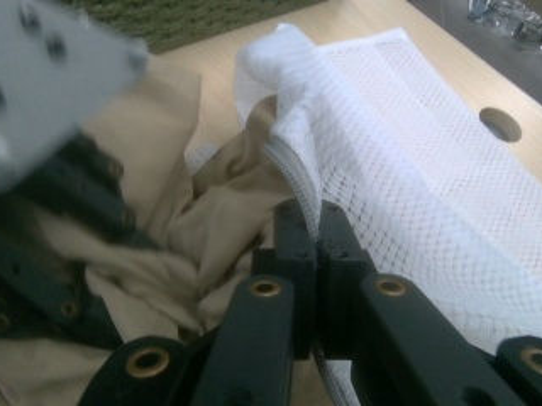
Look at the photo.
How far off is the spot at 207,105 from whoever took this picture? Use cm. 33.0
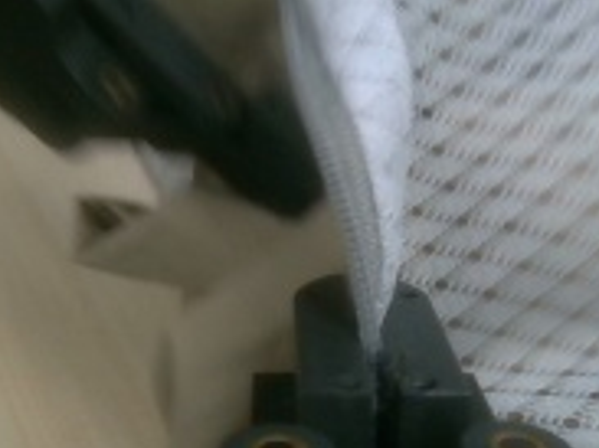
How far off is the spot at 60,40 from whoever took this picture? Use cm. 11.0
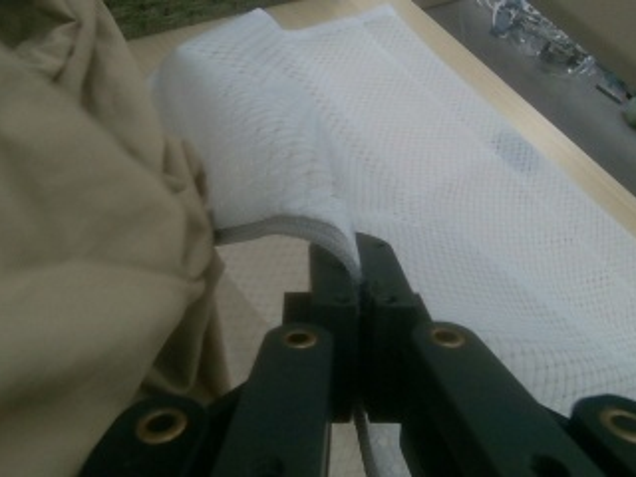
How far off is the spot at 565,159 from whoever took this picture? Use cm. 43.6
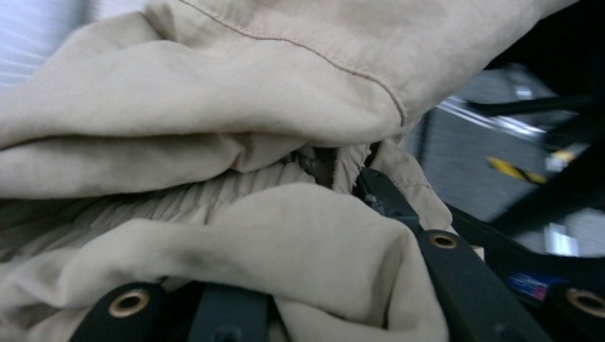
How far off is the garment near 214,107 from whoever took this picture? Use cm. 8.4
